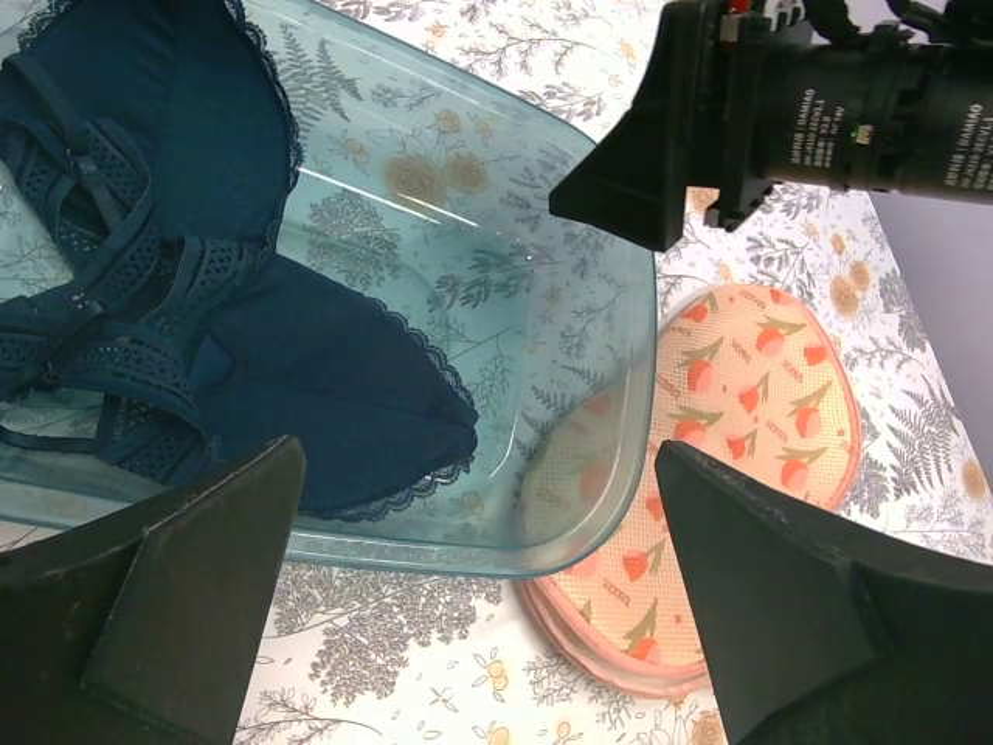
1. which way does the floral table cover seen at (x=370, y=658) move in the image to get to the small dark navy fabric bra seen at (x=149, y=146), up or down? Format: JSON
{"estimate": "up"}
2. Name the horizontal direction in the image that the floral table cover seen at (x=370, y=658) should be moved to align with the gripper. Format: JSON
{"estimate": "right"}
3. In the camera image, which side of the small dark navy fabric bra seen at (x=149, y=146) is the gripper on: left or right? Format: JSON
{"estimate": "right"}
